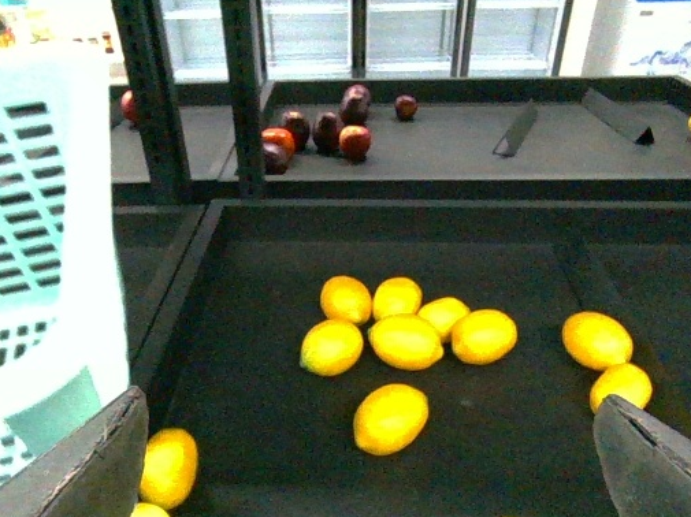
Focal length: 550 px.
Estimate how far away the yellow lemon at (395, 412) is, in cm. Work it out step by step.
Real size: about 8.7 cm
Edge pixels: (361, 447), (418, 390)
Apparent size = sqrt((418 - 361)^2 + (447 - 390)^2) = 81 px
Depth = focal length * real size / apparent size = 550 * 8.7 / 81 = 59.1 cm
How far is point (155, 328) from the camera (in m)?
0.648
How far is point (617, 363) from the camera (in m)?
0.639
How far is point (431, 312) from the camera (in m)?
0.714
